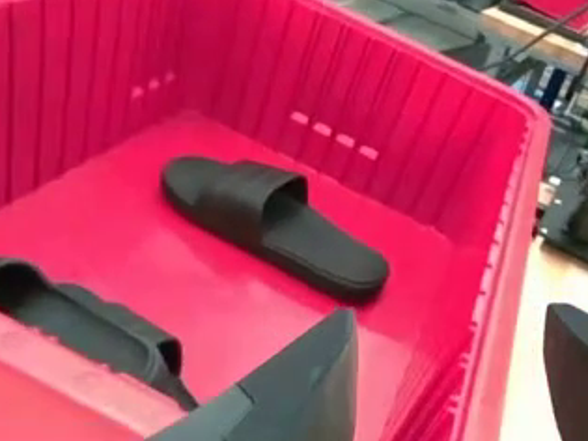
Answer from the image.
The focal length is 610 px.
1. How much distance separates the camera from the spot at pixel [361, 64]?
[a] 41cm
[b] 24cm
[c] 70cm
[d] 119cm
c
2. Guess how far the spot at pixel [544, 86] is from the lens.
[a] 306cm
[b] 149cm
a
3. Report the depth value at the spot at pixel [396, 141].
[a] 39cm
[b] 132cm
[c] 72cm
c
